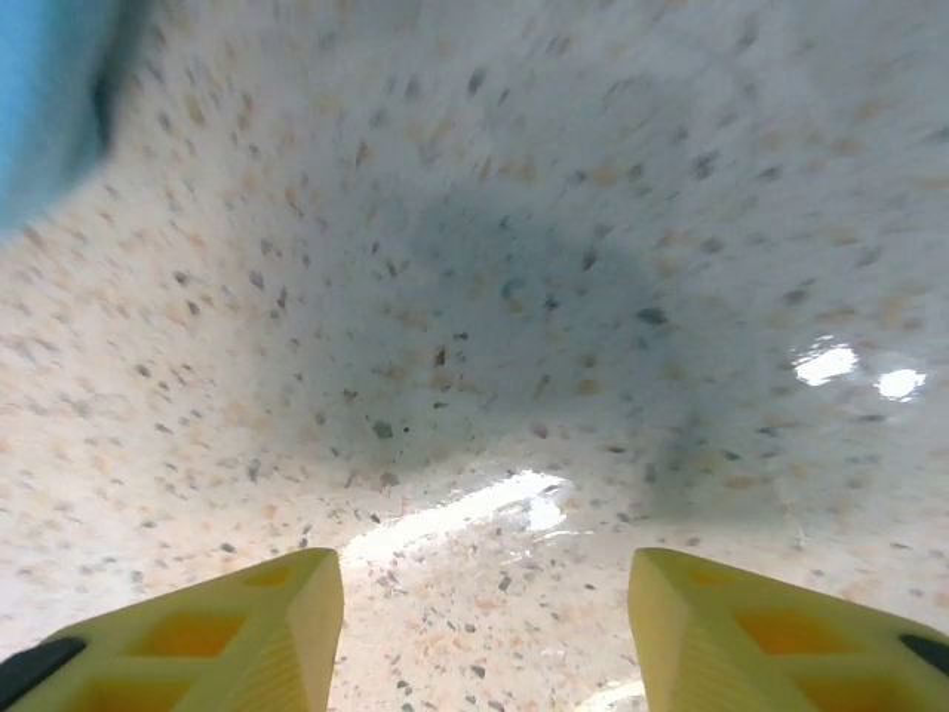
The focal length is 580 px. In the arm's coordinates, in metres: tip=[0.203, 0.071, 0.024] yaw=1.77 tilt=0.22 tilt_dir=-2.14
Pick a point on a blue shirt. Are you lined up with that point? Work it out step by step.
Blue shirt: pixel (52, 91)
Going straight down, the gripper lands at: (498, 522)
Offset right in the picture ≈ -0.061 m
Offset up in the picture ≈ 0.073 m
Picture right, in the arm's axes = (cos(yaw), sin(yaw)) = (cos(1.77), sin(1.77)) = (-0.198, 0.980)
Picture up, in the arm's axes = (-sin(yaw), cos(yaw)) = (-0.980, -0.198)
Move = offset right × picture right + offset up × picture up = -0.061 × (-0.198, 0.980) + 0.073 × (-0.980, -0.198) = (-0.059, -0.074) m
New position = tip + move = (0.203, 0.071) + (-0.059, -0.074) = (0.144, -0.003) m
Distance to move = √((-0.059)² + (-0.074)²) = 0.095 m
Lined up (within 0.02 m)? 0.095 ≥ 0.02, so no
